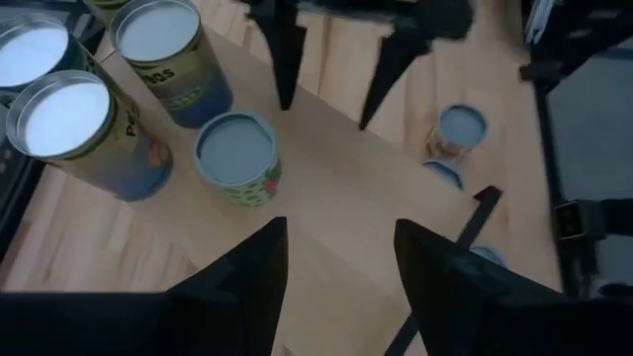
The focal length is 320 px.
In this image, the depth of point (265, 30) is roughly 245 millimetres.
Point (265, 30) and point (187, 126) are 126 millimetres apart.
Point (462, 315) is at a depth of 68 millimetres.
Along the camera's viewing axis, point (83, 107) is 211 millimetres out.
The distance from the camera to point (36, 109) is 212 millimetres.
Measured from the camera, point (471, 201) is 286 millimetres away.
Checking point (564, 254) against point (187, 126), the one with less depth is point (187, 126).
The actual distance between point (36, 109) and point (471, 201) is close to 341 millimetres.
